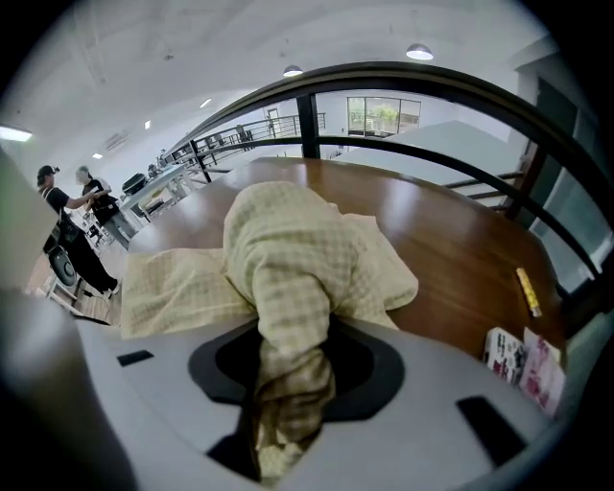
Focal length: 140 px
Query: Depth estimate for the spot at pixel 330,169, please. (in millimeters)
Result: Approx. 364 millimeters.
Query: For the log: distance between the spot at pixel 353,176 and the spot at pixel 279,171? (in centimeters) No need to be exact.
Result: Approx. 21 centimeters.
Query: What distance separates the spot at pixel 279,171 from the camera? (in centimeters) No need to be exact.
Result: Approx. 40 centimeters.
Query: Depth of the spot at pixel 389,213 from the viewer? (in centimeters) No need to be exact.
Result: Approx. 21 centimeters.
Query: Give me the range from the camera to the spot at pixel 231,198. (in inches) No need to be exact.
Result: Approx. 13 inches.
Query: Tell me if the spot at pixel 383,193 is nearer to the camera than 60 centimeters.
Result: Yes.
